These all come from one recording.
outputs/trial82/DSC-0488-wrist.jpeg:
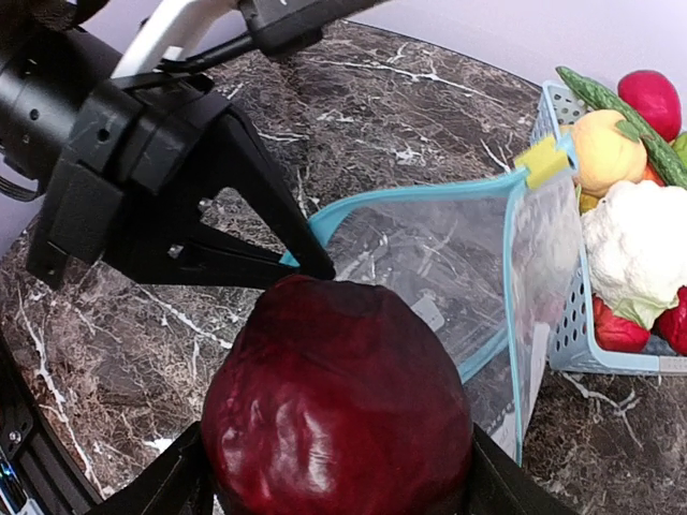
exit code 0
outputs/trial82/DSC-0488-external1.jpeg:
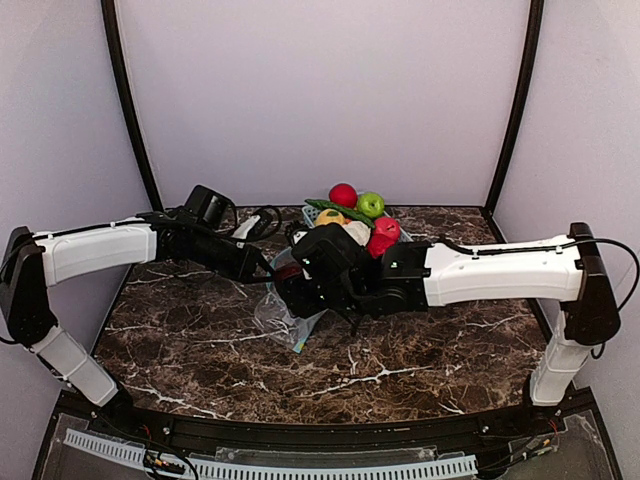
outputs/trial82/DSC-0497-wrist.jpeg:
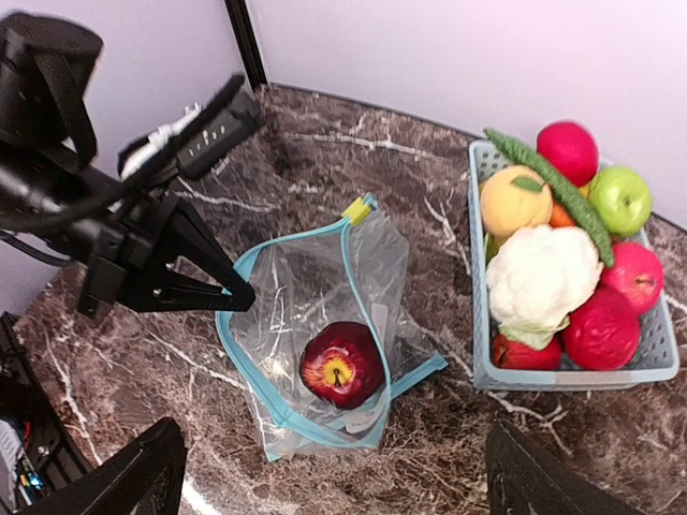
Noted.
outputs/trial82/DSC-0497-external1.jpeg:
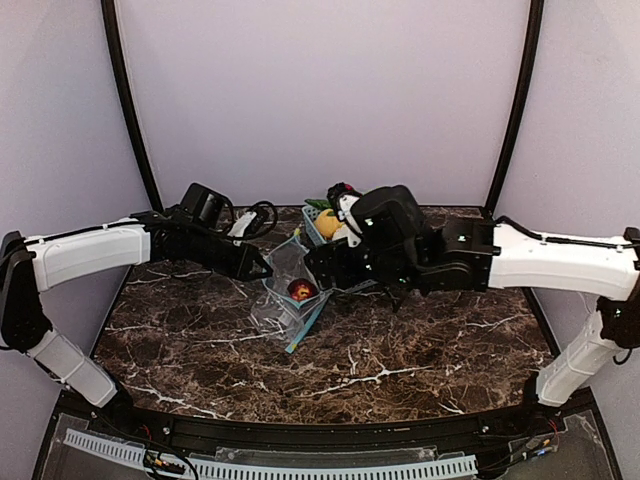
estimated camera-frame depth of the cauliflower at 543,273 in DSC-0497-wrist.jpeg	25.0 centimetres
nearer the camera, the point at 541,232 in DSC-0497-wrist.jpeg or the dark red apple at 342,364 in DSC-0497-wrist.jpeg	The dark red apple at 342,364 in DSC-0497-wrist.jpeg
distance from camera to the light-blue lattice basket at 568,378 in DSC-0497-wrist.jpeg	24.9 centimetres
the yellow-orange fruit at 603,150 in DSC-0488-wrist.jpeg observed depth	22.6 centimetres
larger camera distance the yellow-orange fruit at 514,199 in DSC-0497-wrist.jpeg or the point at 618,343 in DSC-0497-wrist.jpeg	The yellow-orange fruit at 514,199 in DSC-0497-wrist.jpeg
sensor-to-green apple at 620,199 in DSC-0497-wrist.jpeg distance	29.1 centimetres
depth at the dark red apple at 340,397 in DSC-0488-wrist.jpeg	6.9 centimetres
